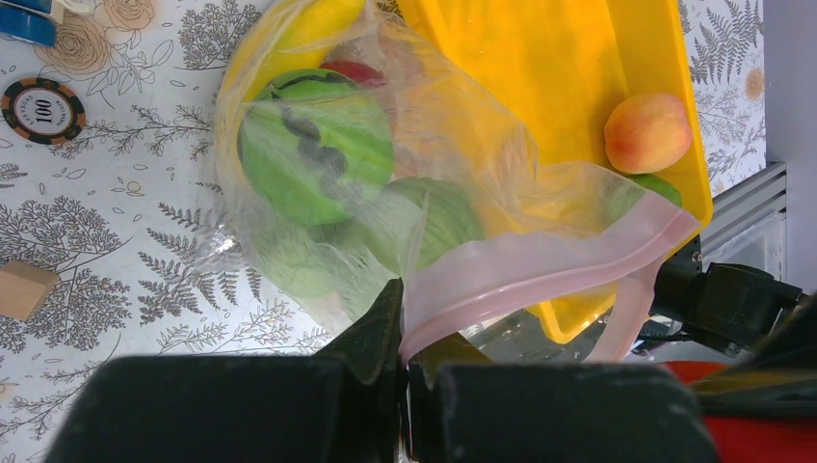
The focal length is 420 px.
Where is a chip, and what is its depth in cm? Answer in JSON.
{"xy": [43, 110], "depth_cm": 25.3}
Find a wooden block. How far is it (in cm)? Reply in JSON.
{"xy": [26, 282], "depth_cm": 24.7}
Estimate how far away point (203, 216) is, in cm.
30.3
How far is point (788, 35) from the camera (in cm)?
53.7
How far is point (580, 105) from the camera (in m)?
0.427
